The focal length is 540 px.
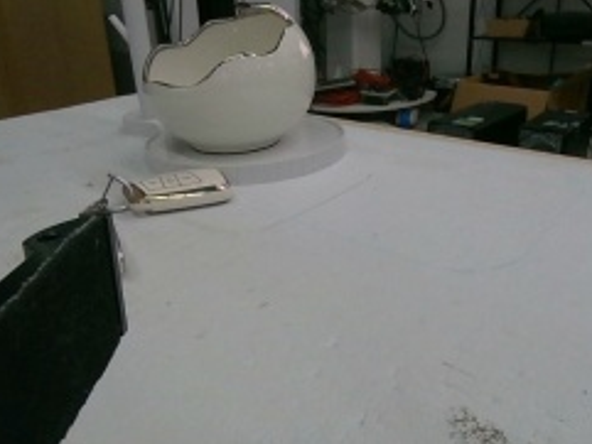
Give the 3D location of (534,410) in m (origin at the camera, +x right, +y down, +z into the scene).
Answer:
(0.078, 0.062, 0.173)

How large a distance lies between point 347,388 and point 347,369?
0.011 meters

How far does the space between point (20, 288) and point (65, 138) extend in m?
0.517

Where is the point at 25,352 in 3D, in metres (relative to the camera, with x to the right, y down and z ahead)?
(-0.033, 0.016, 0.067)

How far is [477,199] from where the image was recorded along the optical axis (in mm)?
336

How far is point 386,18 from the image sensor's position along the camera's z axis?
3.211m

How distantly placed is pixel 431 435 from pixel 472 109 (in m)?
1.735

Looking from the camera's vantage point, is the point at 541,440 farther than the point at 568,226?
No

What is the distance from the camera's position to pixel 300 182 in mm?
386

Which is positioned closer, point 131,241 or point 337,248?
point 337,248

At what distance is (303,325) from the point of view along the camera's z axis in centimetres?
22.4

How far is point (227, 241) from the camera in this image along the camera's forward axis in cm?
30.2

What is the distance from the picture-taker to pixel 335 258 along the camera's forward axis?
277 mm

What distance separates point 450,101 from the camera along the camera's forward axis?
260.9cm

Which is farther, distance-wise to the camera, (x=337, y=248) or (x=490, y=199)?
(x=490, y=199)

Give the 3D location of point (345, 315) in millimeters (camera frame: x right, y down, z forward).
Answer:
(21, 40, 230)

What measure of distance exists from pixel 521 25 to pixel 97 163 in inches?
108.70

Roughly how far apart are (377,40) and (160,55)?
280.9cm

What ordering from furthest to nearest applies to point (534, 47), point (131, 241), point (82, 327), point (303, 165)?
point (534, 47), point (303, 165), point (131, 241), point (82, 327)

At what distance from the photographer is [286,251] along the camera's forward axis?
0.288 metres

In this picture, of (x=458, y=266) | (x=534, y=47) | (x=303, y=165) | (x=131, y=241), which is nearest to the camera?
(x=458, y=266)

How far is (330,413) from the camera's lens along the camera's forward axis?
0.584ft

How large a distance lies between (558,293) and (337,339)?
0.103 metres
